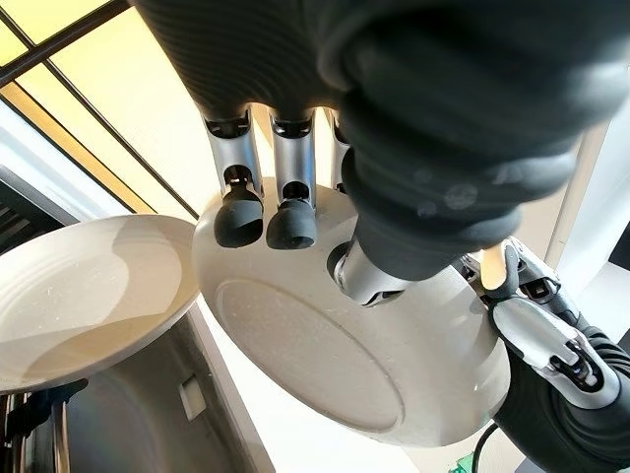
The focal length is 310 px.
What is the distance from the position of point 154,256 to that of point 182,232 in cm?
3.7

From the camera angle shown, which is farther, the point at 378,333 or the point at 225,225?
the point at 378,333

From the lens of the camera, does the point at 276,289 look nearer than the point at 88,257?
Yes

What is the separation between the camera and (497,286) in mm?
152

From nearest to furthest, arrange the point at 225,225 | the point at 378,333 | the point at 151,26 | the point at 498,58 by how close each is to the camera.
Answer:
the point at 498,58 < the point at 151,26 < the point at 225,225 < the point at 378,333

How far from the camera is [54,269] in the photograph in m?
0.295

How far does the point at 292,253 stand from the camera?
0.497 ft

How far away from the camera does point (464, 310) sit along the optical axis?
14.6cm

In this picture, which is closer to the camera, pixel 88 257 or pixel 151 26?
pixel 151 26

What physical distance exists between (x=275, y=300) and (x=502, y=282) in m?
0.120

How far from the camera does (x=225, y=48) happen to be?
0.068m

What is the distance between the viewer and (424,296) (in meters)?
0.141

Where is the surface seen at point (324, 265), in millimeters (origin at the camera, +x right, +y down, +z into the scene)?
(1, 5, 145)

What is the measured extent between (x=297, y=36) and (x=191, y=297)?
24.7 centimetres

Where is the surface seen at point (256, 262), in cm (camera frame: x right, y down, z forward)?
(-3.6, 0.4, 16.6)

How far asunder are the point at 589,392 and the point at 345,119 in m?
0.179

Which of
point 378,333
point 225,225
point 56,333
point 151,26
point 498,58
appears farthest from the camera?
point 56,333

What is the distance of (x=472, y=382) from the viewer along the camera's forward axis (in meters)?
0.158

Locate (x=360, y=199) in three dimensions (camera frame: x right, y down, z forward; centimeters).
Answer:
(0.9, -1.3, 7.1)

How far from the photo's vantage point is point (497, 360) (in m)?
0.157

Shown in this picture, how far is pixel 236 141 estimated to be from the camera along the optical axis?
4.30 inches

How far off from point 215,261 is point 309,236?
92 millimetres

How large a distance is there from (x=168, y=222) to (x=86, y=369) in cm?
16.8
